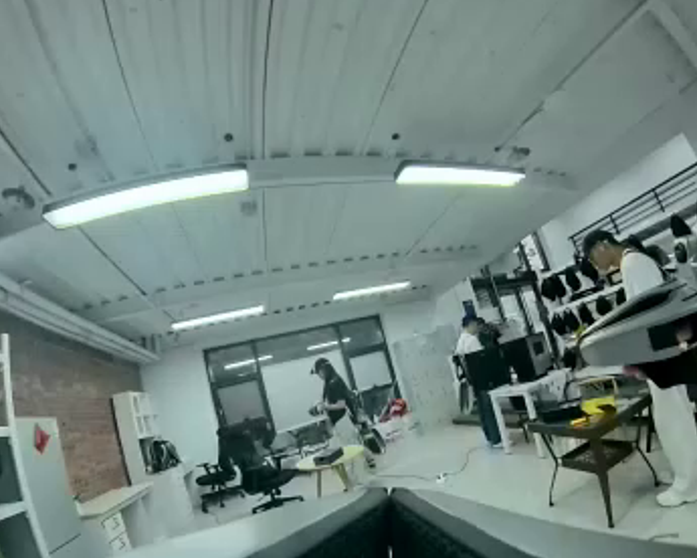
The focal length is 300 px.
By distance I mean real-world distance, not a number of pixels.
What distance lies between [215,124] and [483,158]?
2.274m

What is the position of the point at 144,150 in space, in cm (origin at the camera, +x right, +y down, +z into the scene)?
(-130.9, -85.7, 181.3)

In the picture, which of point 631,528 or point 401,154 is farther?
point 401,154

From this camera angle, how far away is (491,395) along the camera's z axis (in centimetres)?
301.6

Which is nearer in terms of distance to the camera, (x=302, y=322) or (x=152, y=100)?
(x=152, y=100)

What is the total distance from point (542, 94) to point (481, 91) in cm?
53.9

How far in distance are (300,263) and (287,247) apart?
0.531m

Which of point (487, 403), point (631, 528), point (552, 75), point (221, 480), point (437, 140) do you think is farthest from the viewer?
point (221, 480)

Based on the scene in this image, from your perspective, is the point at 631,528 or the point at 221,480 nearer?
the point at 631,528

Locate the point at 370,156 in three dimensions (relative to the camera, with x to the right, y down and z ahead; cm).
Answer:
(16.5, -99.8, 247.4)

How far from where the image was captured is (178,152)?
1.937 meters

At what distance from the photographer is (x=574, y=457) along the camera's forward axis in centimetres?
151.9

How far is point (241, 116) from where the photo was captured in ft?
6.031

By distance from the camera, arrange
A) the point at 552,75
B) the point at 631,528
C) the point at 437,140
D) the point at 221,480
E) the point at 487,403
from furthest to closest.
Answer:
the point at 221,480 → the point at 487,403 → the point at 437,140 → the point at 552,75 → the point at 631,528

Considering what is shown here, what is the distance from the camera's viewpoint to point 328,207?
9.963 ft

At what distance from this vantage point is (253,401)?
472.4cm

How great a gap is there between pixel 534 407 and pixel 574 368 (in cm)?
81.1

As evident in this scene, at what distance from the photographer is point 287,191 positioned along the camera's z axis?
264.5 centimetres

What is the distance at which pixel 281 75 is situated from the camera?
164.5cm

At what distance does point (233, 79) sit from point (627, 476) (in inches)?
144.91

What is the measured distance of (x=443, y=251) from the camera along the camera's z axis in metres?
4.821

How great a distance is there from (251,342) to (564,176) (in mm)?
5179

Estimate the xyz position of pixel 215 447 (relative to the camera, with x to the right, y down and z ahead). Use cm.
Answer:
(-228.9, 269.4, 445.1)
